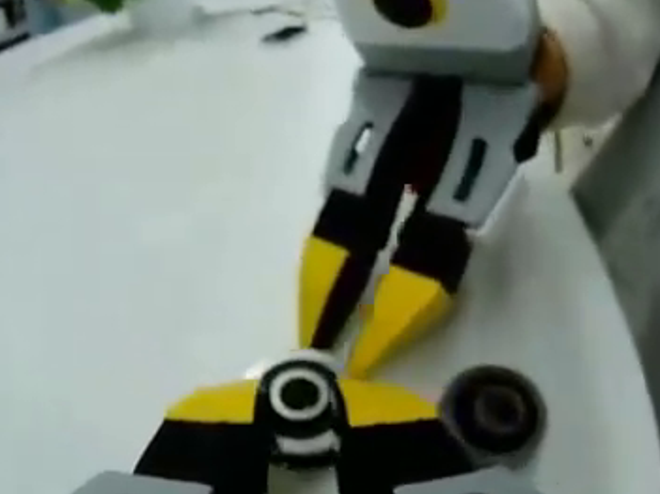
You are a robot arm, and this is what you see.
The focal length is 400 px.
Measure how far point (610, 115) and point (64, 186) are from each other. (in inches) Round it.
Around 15 inches.

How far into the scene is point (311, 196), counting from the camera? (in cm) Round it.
It's about 25 centimeters away.

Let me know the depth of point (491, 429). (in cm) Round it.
The depth is 12 centimeters.

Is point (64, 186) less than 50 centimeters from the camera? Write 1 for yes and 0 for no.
1

